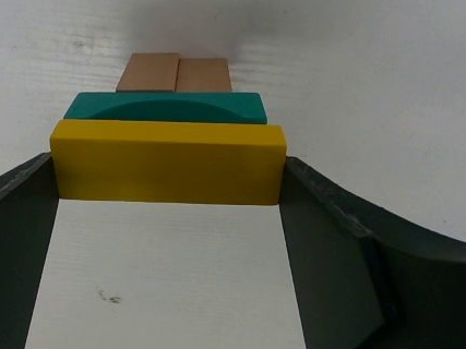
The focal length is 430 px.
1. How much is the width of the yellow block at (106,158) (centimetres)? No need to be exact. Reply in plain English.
Measured across, the yellow block at (106,158) comes to 3 centimetres.
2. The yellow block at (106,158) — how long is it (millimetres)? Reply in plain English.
The maximum extent of the yellow block at (106,158) is roughly 74 millimetres.
